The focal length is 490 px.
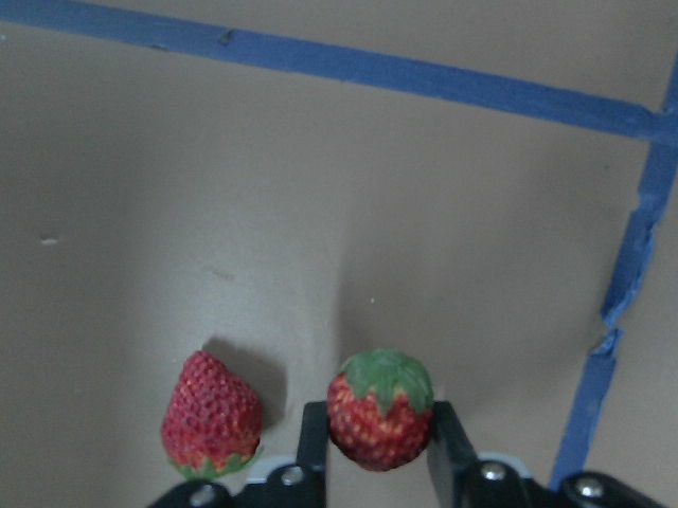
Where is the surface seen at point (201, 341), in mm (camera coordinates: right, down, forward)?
(-47, 29, 169)

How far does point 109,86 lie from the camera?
0.157 m

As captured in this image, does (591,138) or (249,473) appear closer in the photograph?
(591,138)

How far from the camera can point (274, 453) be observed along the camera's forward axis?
17.3cm

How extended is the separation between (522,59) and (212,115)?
97 millimetres

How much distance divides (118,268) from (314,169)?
75 mm

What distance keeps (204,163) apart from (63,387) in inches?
3.80

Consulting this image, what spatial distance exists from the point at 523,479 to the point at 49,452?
0.542ft

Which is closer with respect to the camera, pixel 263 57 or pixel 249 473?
pixel 263 57

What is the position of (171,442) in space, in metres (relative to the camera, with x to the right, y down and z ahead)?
(-0.051, 0.056, 0.147)

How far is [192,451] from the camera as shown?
0.470 ft

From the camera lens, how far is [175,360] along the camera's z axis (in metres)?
0.170

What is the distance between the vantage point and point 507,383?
6.41 inches

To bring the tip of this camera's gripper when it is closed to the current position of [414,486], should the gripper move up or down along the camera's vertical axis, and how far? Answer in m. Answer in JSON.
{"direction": "down", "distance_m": 0.022}

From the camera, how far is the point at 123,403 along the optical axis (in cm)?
17.5

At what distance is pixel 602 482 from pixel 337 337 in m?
0.085

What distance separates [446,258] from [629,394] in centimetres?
7.6

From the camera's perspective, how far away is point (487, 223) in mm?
155

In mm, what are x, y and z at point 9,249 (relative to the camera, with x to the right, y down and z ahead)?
(-114, -2, 169)

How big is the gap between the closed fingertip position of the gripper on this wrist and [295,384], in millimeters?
32

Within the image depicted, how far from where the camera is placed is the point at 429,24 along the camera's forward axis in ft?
0.482

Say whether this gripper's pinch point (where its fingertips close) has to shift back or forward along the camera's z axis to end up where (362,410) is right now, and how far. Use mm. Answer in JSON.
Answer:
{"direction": "back", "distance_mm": 27}

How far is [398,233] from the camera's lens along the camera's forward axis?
15.7 centimetres

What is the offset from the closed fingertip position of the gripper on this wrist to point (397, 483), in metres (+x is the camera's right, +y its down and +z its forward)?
(0.008, 0.021, 0.011)
